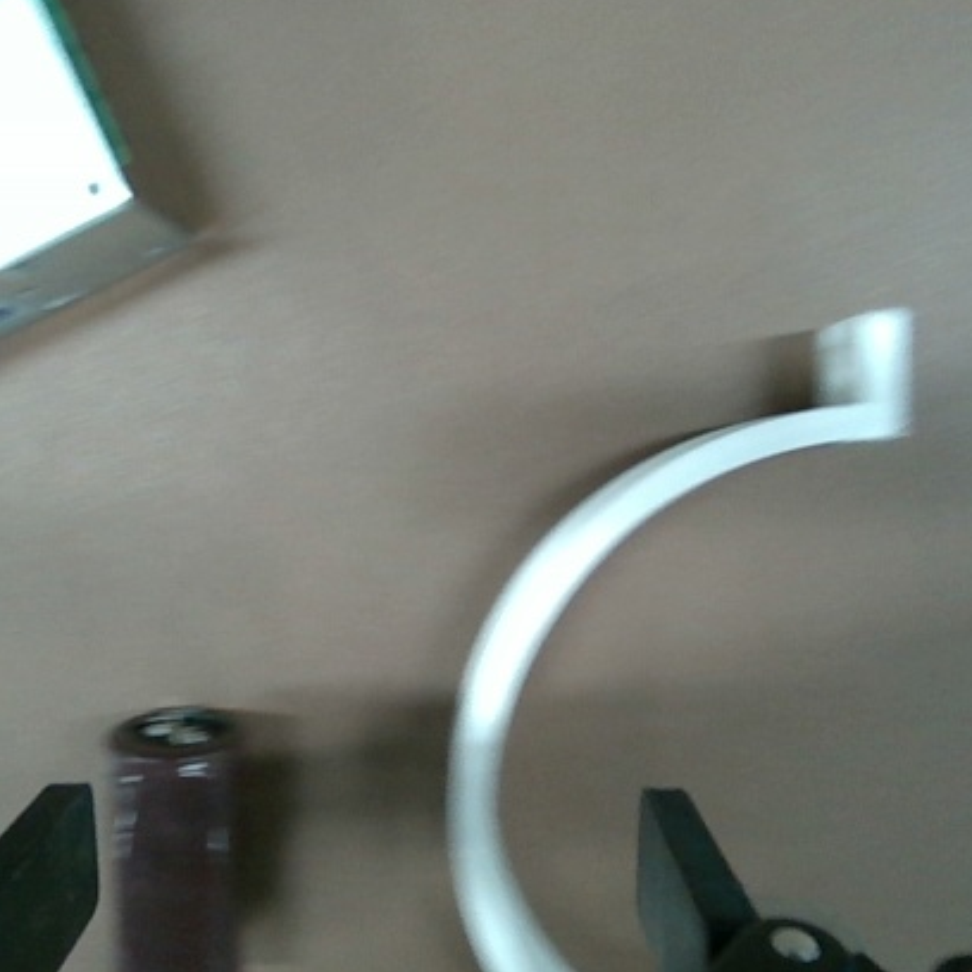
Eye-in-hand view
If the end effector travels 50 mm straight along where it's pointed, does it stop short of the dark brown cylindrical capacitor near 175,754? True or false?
False
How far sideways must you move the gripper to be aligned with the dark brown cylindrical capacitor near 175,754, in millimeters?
left: 43
